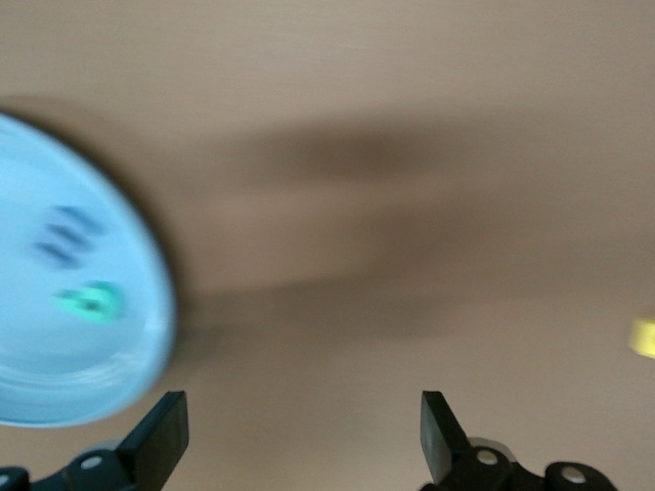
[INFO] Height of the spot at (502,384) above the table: 0 cm
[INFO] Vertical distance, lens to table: 21 cm
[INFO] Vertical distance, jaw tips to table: 8 cm
